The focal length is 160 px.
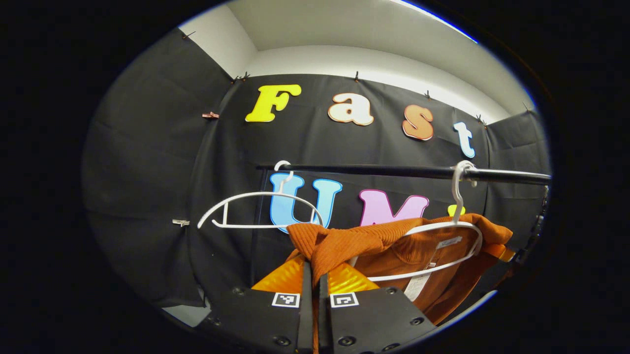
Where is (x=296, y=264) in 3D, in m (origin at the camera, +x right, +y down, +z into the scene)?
(-0.015, 0.078, 0.109)

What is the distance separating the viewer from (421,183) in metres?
0.626

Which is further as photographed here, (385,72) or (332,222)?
(385,72)

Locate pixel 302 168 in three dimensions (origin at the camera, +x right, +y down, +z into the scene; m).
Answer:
(-0.028, -0.028, 0.358)

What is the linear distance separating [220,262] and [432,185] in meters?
1.262

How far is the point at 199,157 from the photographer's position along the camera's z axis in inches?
30.47

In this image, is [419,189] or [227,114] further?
[227,114]

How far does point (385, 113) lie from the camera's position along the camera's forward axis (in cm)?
70.8

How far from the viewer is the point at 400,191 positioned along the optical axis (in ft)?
2.088

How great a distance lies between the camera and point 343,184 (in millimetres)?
677

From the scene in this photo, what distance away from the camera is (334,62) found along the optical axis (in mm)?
1094

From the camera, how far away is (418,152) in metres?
0.651

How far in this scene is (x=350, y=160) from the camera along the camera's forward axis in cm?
68.7

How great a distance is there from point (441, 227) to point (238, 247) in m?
0.857

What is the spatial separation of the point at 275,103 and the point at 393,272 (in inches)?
37.42

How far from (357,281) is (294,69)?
1670mm

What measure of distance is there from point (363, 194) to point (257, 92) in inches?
36.80

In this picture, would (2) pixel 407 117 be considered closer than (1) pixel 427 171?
No

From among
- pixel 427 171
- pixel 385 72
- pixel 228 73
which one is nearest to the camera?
pixel 427 171

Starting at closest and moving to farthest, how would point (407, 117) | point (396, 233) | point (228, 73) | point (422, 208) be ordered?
point (396, 233) → point (422, 208) → point (407, 117) → point (228, 73)

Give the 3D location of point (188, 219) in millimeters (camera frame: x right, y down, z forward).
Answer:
(-799, 286, 727)

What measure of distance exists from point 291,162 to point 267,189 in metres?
0.180

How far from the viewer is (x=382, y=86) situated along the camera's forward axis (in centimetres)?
74.2
